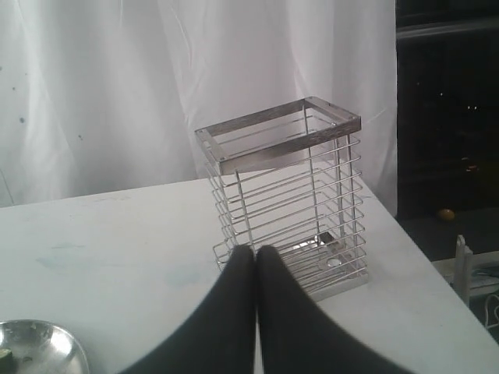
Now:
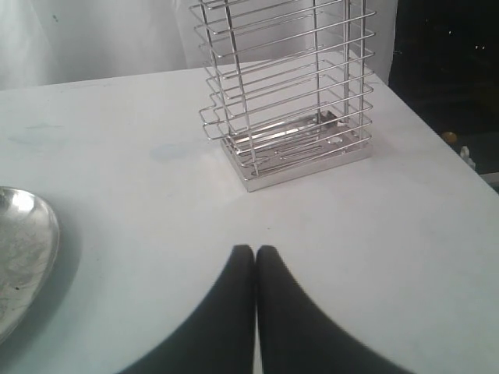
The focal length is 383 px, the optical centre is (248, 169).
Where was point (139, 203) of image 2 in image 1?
[156, 336]
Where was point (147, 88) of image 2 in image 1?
[161, 198]
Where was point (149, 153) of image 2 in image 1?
[164, 275]
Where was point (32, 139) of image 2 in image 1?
[56, 258]
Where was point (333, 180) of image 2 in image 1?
[334, 309]
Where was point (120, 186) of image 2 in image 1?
[138, 315]
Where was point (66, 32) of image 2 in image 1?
[89, 148]
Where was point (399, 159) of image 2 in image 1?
[394, 286]
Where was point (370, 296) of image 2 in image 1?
out of view
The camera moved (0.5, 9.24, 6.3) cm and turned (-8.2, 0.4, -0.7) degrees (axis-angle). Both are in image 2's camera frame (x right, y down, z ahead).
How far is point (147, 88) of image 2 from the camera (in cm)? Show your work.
Same point in image 1: (161, 198)
Lens distortion: small
Without the rotation = (161, 198) rotated by (8.2, -0.4, 0.7) degrees = (158, 142)
Shift in y = 142 − 88 = 54 px
Pixels from centre = 142 − 169 = -27 px
Depth = (focal length × move down − pixels from centre × move ahead) / shift = (383 × 9.24 − (-27) × 6.3) / 54 = (3538.92 − (-170.1)) / 54 = 3709.02 / 54 = 68.7 cm
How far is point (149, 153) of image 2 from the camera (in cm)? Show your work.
Same point in image 1: (164, 275)
Lens distortion: small
Without the rotation = (164, 275) rotated by (8.2, -0.4, 0.7) degrees = (163, 217)
Shift in y = 217 − 153 = 64 px
Pixels from centre = 217 − 169 = 48 px
Depth = (focal length × move down − pixels from centre × move ahead) / shift = (383 × 9.24 − 48 × 6.3) / 64 = (3538.92 − 302.4) / 64 = 3236.52 / 64 = 50.6 cm
